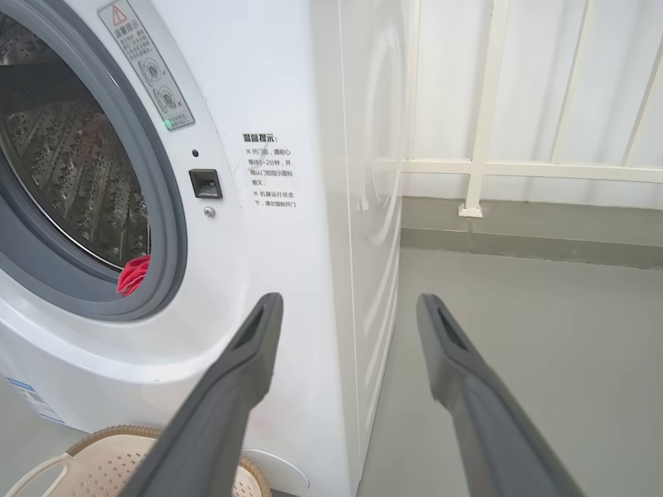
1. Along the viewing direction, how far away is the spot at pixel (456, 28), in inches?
About 32.8 inches.
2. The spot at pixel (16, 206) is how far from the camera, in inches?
About 16.4 inches.
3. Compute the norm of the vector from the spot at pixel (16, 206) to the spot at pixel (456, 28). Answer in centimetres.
About 96.9 centimetres.
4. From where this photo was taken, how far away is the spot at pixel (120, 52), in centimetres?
About 21.4 centimetres.
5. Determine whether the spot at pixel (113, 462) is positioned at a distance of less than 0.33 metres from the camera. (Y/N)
N.
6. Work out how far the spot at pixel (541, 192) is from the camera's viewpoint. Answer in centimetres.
About 101.2 centimetres.
